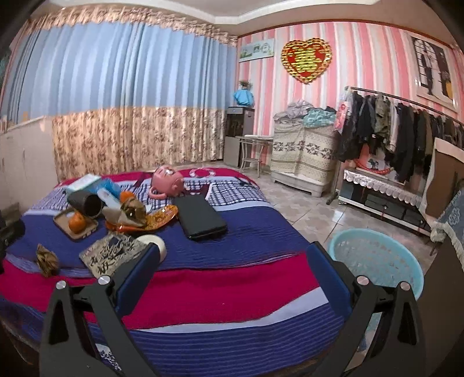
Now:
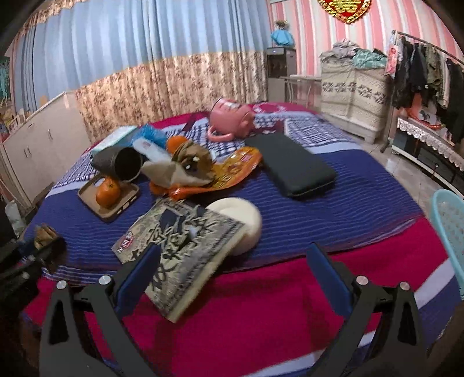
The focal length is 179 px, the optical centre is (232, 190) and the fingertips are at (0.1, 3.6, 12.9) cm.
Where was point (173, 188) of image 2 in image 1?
[118, 225]
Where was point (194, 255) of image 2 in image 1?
[123, 258]
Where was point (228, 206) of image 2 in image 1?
[148, 239]
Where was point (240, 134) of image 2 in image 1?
[172, 194]
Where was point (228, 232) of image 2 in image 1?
[143, 250]
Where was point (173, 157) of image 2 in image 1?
[121, 206]
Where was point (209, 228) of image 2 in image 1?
[134, 247]
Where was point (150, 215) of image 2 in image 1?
[104, 239]
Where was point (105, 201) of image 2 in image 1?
[75, 228]
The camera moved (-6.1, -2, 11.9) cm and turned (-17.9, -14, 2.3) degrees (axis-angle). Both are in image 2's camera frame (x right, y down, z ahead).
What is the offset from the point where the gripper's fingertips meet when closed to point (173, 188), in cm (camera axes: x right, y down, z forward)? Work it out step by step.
Match in image 1: (118, 225)
Lens distortion: too large to triangulate
Depth ≈ 17.8 cm
Right of the camera ≈ -6.1 cm
Down from the camera ≈ -0.2 cm
Offset = (right, down, depth) - fingertips = (-6.1, -0.2, 17.8) - (0.1, 3.6, 12.9) = (-6.2, -3.8, 4.9) cm
Between the fingers? no
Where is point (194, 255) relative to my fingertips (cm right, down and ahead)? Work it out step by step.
Match in image 1: (123, 258)
Lens distortion: too large to triangulate
Depth ≈ 11.9 cm
Right of the camera ≈ -2.7 cm
Down from the camera ≈ 4.6 cm
Offset = (right, down, depth) - fingertips = (-2.7, 4.6, 11.9) - (0.1, 3.6, 12.9) = (-2.8, 1.0, -1.0) cm
Between the fingers? maybe
